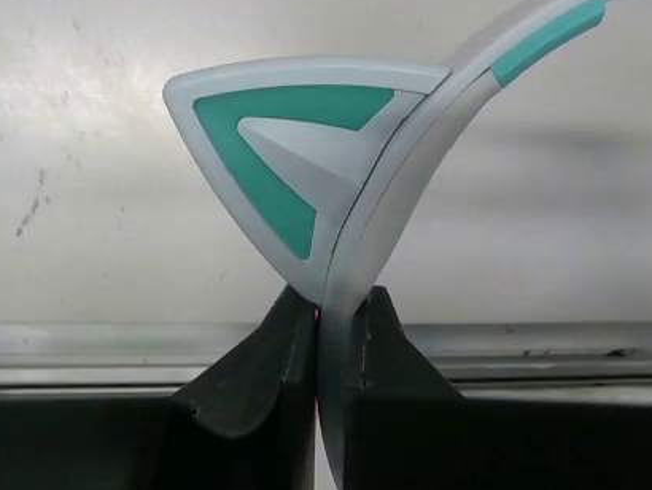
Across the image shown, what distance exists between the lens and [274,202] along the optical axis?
12.0 cm

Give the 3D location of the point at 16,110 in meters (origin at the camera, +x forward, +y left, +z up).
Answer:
(0.362, 0.175, 0.077)

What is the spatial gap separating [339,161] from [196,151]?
0.089 ft

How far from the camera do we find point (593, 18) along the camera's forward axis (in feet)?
0.331

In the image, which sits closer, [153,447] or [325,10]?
[153,447]

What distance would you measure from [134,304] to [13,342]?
0.075 meters

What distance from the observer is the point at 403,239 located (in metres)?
0.391

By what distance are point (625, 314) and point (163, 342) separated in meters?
0.303

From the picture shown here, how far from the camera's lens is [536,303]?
0.405 metres

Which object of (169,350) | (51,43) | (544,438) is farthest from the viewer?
(169,350)

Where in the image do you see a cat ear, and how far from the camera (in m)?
(279, 139), 0.115 m

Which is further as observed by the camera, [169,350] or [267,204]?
[169,350]

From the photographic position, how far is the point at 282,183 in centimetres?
11.8

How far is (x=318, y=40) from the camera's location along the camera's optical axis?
1.215 feet

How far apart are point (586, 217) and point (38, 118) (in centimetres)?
34.1

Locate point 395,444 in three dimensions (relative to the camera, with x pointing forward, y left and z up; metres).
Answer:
(0.034, -0.004, -0.011)

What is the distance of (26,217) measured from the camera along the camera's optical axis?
371 millimetres

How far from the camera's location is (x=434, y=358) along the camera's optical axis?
0.408 m
